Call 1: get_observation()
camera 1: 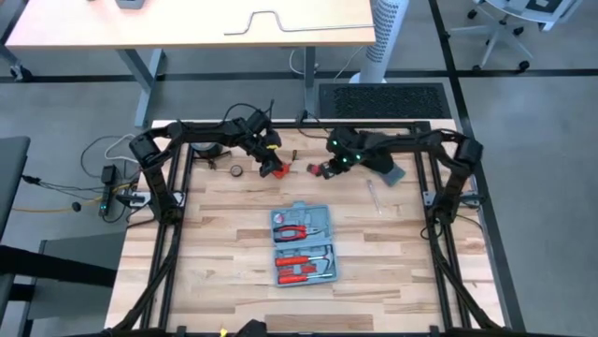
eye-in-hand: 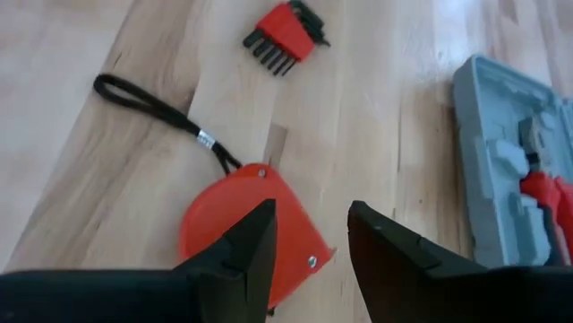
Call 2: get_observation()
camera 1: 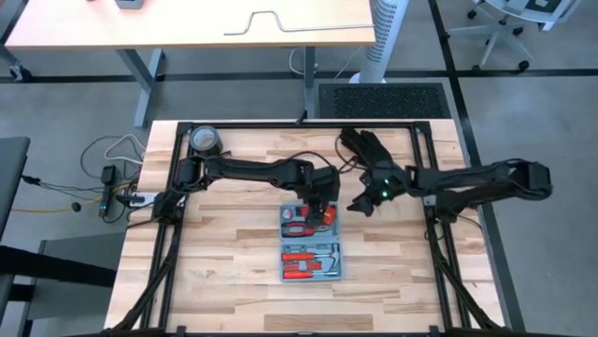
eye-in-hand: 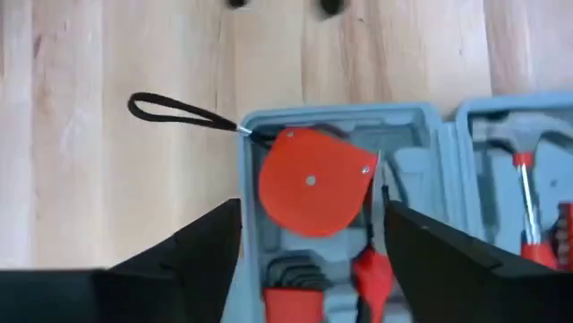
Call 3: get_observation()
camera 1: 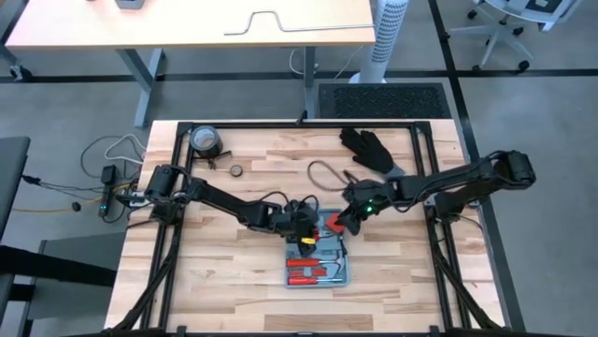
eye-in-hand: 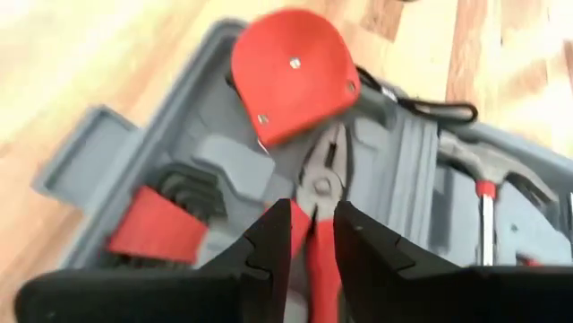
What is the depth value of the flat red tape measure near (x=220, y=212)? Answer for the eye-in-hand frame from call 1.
121 millimetres
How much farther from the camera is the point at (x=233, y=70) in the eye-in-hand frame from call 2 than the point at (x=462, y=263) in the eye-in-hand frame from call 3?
49 millimetres
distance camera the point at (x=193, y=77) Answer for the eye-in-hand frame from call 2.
191 millimetres
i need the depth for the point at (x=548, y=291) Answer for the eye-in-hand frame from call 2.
46 millimetres
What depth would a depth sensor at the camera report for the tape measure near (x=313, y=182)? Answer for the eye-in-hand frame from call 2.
162 millimetres
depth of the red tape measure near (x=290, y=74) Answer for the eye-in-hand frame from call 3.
145 millimetres
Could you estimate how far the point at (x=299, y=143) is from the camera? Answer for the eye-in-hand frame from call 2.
166 millimetres
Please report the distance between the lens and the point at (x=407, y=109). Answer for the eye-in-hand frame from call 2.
175 millimetres
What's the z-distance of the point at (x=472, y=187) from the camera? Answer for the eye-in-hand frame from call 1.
196 millimetres
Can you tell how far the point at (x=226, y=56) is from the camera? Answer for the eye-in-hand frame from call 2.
193 millimetres
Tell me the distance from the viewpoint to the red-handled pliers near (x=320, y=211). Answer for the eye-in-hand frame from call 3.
135 millimetres
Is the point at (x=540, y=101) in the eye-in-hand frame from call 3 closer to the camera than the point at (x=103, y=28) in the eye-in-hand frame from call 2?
nope
